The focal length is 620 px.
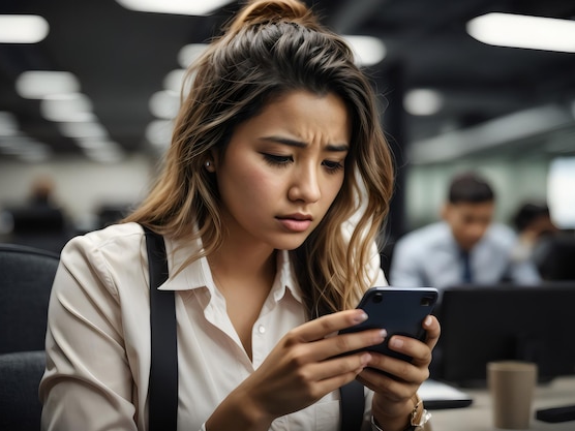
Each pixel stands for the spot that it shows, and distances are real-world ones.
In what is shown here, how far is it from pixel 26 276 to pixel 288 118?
2.29 ft

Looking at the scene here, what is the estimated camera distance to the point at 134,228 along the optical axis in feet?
4.21

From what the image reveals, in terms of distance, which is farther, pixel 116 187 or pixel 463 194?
pixel 116 187

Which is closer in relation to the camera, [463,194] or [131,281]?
[131,281]

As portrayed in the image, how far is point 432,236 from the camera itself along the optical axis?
3.80 meters

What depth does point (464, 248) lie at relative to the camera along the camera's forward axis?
3.68 meters

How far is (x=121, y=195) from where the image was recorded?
1864 cm

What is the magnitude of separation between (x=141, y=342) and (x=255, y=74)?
1.81 feet

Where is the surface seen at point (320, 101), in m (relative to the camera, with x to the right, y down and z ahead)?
(0.06, -0.22, 1.19)

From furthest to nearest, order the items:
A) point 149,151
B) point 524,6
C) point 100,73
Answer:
point 149,151
point 100,73
point 524,6

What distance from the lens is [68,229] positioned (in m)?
7.46

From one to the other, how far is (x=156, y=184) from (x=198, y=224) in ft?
0.57

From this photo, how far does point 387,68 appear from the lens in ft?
22.7

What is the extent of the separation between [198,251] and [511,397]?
0.77 meters

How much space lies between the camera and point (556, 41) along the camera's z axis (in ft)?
16.9

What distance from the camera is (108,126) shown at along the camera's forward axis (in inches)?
511

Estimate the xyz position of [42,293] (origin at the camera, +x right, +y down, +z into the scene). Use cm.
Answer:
(-55, 17, 139)

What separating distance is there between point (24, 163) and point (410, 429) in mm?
19105

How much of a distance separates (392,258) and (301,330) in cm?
185

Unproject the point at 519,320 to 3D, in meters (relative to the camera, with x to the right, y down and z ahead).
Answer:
(0.67, 0.31, 1.77)

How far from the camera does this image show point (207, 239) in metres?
1.31

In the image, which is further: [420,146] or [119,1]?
[420,146]

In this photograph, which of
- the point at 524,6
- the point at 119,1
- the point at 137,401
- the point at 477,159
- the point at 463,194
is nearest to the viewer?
the point at 137,401
